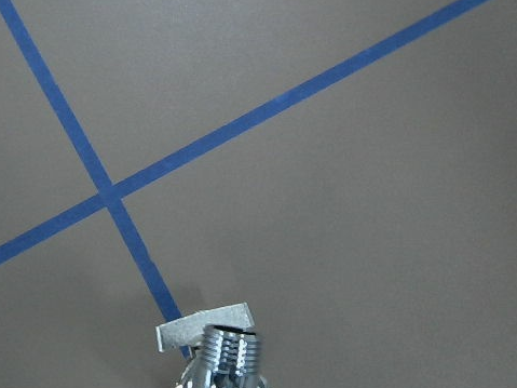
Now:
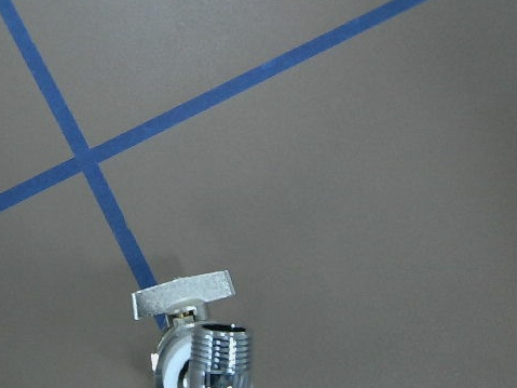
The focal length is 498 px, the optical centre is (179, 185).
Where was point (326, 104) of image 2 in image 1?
[339, 134]
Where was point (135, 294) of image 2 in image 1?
[159, 327]
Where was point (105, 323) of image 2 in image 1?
[132, 353]
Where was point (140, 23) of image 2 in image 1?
[158, 61]
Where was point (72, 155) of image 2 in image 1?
[97, 191]
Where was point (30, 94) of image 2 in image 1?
[55, 134]
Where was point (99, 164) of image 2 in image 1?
[122, 199]
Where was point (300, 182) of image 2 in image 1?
[316, 211]
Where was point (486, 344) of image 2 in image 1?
[503, 366]
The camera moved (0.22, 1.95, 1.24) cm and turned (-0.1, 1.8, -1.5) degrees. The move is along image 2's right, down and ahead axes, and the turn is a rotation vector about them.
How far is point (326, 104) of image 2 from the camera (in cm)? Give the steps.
Same point in image 1: (339, 134)
Lens distortion: small
Without the rotation = (339, 134) rotated by (0.1, -1.8, 1.5) degrees = (323, 138)
Parallax in y = 138 - 104 = 34 px
Pixels from centre = 138 - 185 = -47 px
Depth = (focal length · move down - pixels from centre · move ahead) / parallax = (498 · 1.95 - (-47) · 1.24) / 34 = (971.1 - (-58.28)) / 34 = 1029.38 / 34 = 30.3 cm
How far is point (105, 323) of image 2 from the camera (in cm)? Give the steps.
Same point in image 1: (132, 353)
Lens distortion: small
Without the rotation = (132, 353) rotated by (0.1, -1.8, 1.5) degrees = (112, 351)
Parallax in y = 351 - 323 = 28 px
Pixels from centre = 351 - 185 = 166 px
Depth = (focal length · move down - pixels from centre · move ahead) / parallax = (498 · 1.95 - 166 · 1.24) / 28 = (971.1 - 205.84) / 28 = 765.26 / 28 = 27.3 cm
